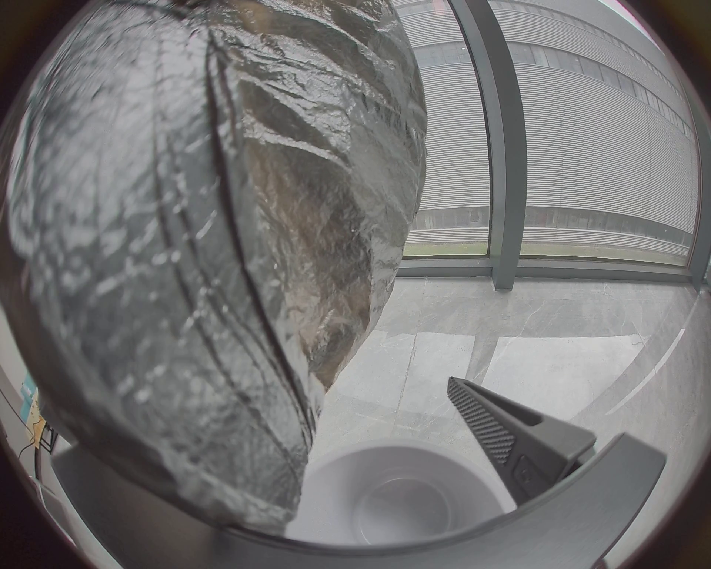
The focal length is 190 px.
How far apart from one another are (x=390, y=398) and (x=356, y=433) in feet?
0.377

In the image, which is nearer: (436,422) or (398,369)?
(436,422)

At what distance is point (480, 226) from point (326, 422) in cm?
81.5

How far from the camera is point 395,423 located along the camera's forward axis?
35.6cm

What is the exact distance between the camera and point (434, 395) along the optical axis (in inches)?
15.15

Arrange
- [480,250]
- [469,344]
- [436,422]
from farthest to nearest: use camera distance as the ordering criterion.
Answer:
1. [480,250]
2. [469,344]
3. [436,422]

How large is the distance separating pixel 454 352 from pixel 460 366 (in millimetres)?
43

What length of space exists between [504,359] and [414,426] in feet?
0.934

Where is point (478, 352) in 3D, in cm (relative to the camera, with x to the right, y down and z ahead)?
(32.8, 17.8, 43.4)

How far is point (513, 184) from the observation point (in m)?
0.400

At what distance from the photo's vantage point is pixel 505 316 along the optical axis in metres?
0.493

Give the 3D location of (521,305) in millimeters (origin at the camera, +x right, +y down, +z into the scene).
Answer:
(546, 68, 501)

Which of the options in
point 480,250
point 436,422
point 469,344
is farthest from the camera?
point 480,250

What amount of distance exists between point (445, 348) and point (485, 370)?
120 mm

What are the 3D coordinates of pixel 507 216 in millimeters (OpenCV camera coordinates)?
(457, -206, 458)

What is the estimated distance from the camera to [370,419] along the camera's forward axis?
0.377 m

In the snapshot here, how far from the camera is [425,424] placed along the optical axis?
1.102ft

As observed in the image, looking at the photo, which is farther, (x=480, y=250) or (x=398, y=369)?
(x=480, y=250)

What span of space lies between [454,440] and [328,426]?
0.909 feet

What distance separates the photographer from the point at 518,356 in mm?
380

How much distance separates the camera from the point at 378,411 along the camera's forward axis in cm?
38.9

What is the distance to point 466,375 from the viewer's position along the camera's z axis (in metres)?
0.397
